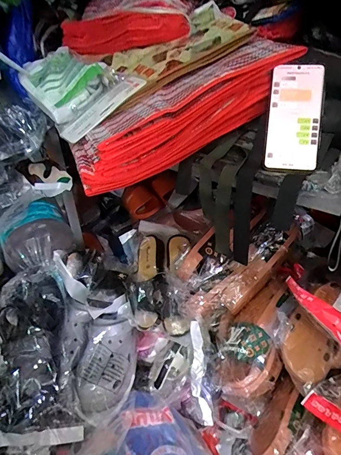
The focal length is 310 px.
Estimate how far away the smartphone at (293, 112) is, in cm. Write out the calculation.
Opposite edges: (300, 64), (289, 172)
Real size parallel to the image plane ≈ 15.7 cm
Size in the image = √((300 - 289)² + (172 - 64)²) = 109 px
Distance from the camera = focal length · real size / size in the image = 310 · 15.7 / 109 = 44.7 cm
